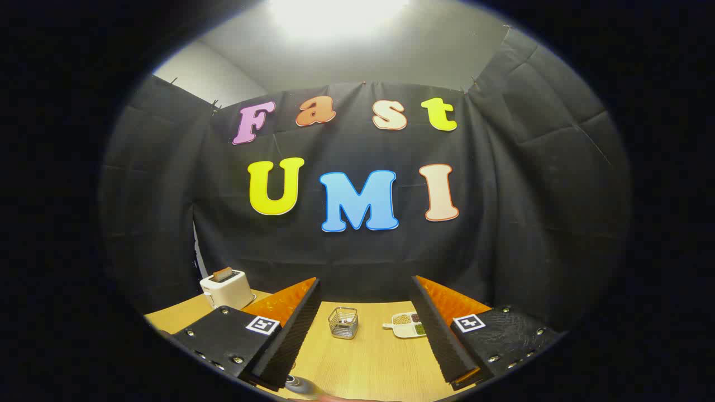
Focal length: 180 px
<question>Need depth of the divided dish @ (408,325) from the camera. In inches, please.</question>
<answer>18.3 in</answer>
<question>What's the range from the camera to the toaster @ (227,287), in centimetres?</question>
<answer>46.9 cm</answer>
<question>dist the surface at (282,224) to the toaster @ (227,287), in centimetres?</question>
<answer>42.6 cm</answer>
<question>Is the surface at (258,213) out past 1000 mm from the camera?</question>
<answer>No</answer>
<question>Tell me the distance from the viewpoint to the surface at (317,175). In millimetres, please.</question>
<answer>806 mm</answer>
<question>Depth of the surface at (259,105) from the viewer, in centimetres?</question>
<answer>85.1 cm</answer>
